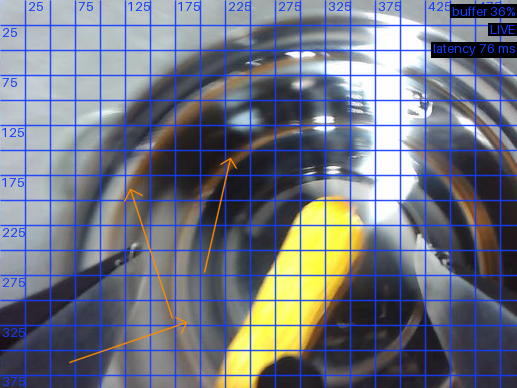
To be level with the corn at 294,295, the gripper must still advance 5.1 cm.
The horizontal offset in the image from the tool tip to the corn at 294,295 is 0.6 cm right.
